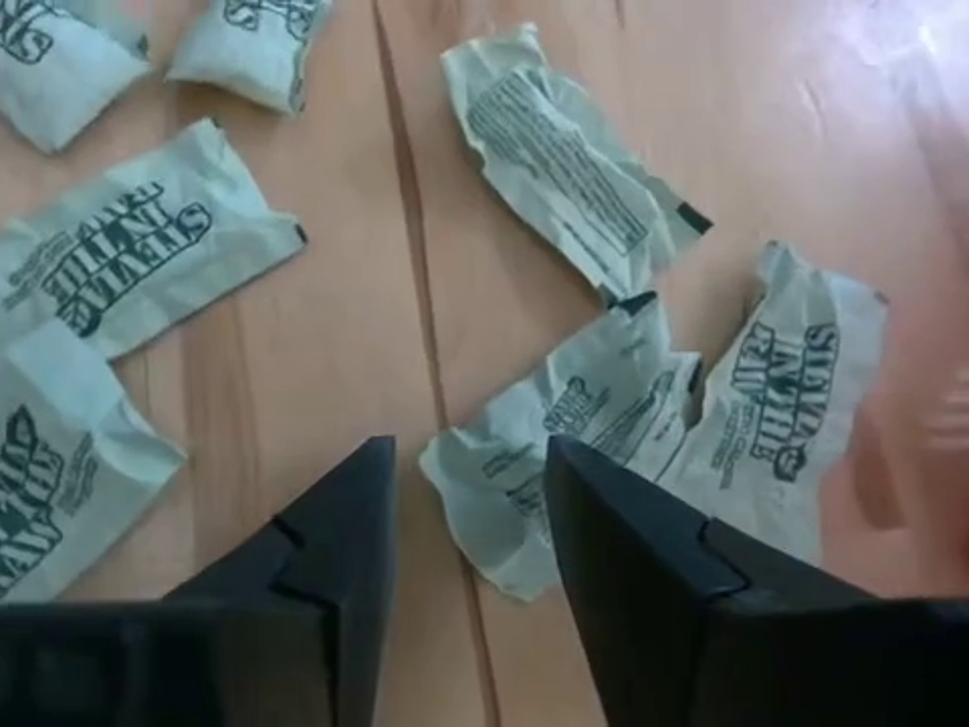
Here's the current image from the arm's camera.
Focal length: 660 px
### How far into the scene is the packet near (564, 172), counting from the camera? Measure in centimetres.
It's roughly 12.5 centimetres from the lens.

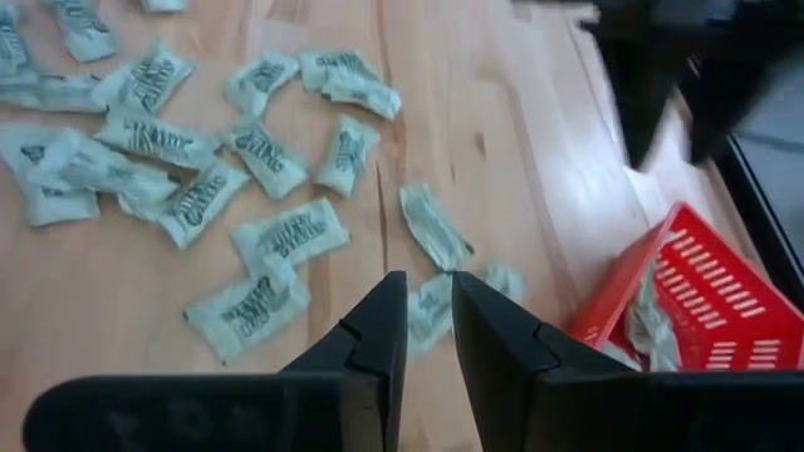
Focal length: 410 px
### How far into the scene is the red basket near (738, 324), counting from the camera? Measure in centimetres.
It's roughly 28.1 centimetres from the lens.

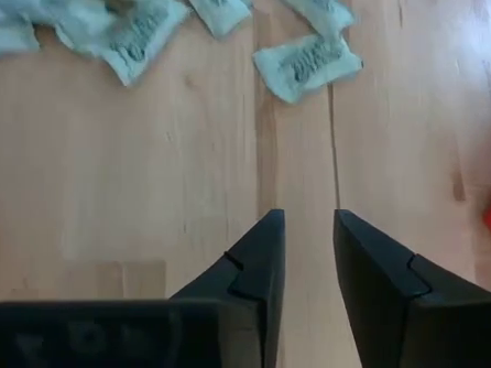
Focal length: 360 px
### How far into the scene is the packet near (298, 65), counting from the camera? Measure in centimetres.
It's roughly 19.9 centimetres from the lens.

